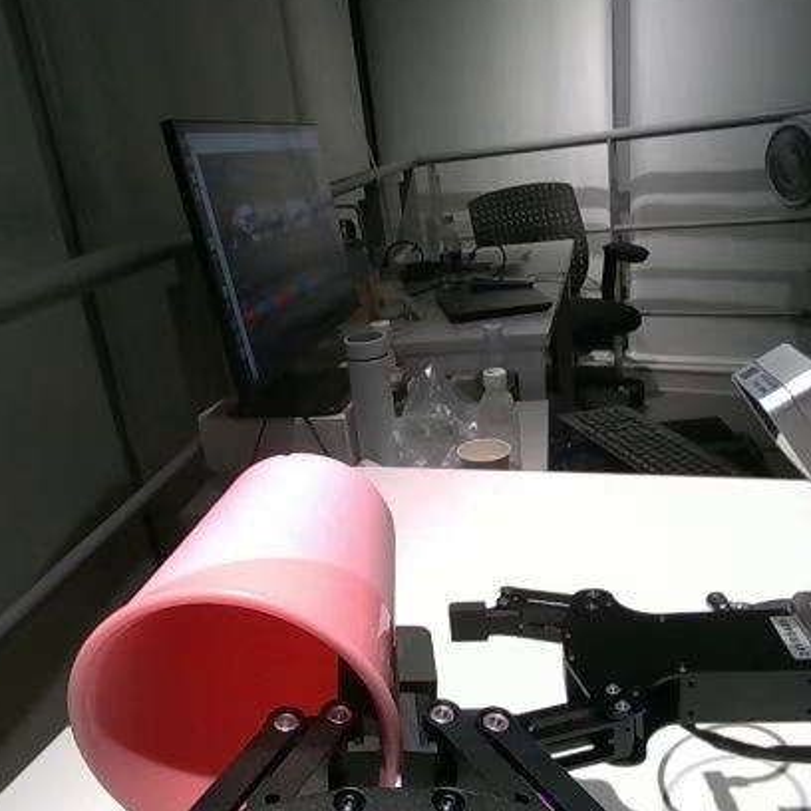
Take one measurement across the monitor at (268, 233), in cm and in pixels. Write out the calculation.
Actual size ≈ 37.0 cm
Edge pixels: (238, 124), (303, 358)
Size in the image = √((303 - 238)² + (358 - 124)²) = 243 px
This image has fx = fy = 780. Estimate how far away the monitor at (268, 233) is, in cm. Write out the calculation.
Distance from the camera = focal length × actual size / size in the image = 780 × 37.0 / 243 = 118.8 cm
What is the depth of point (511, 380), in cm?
149.3
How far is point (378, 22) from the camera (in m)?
3.060
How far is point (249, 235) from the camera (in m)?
1.140
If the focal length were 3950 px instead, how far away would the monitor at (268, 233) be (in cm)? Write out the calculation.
Distance from the camera = focal length × actual size / size in the image = 3950 × 37.0 / 243 = 601.4 cm
